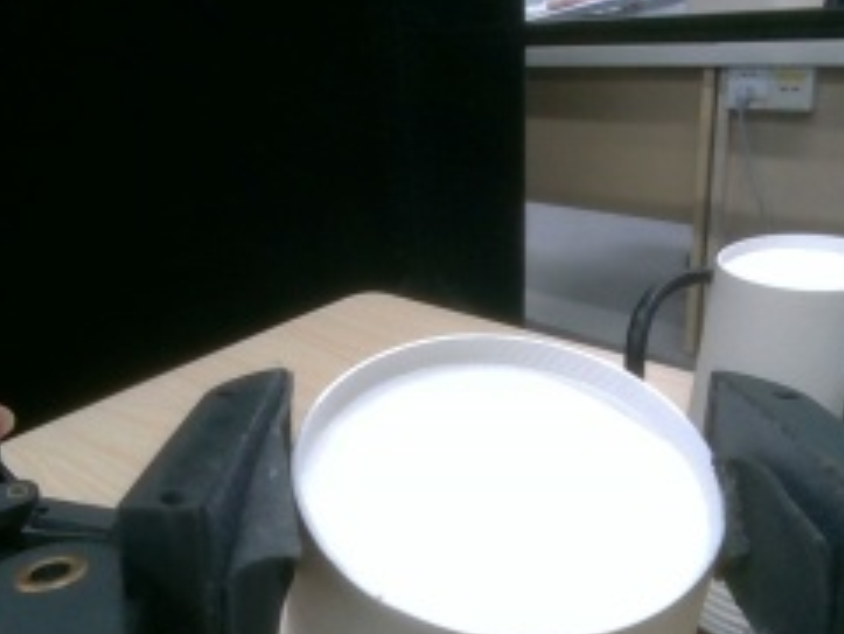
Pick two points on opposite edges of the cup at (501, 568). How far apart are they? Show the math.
True span ≈ 4.2 cm
Endpoints: (306, 555), (704, 582)
Apparent span = √((704 − 306)² + (582 − 555)²) = 399 px
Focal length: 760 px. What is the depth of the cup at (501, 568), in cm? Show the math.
Distance from the camera = focal length × true span ÷ apparent span = 760 × 4.2 ÷ 399 = 8.0 cm
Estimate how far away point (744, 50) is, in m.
1.521
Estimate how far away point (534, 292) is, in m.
2.258
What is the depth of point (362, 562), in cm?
8.0
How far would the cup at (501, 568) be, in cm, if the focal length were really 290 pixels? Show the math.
Distance from the camera = focal length × true span ÷ apparent span = 290 × 4.2 ÷ 399 = 3.1 cm
